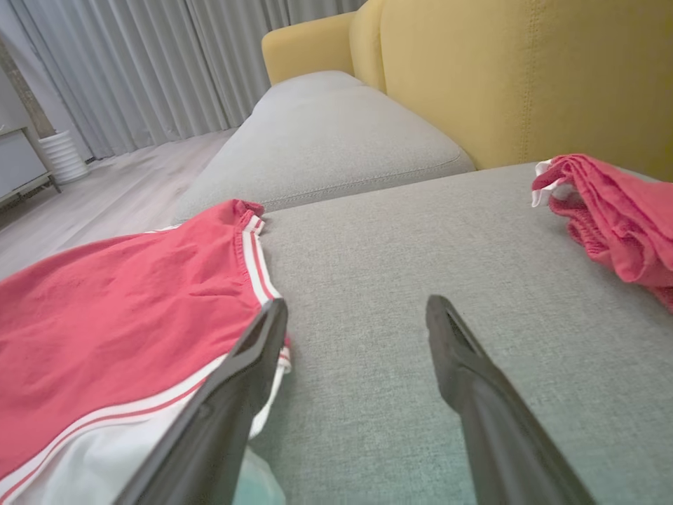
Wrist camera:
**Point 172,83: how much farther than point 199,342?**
3127mm

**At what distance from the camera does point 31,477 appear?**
149mm

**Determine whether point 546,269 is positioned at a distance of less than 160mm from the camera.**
No

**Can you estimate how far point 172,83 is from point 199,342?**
3787mm

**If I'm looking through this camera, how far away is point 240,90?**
3386mm

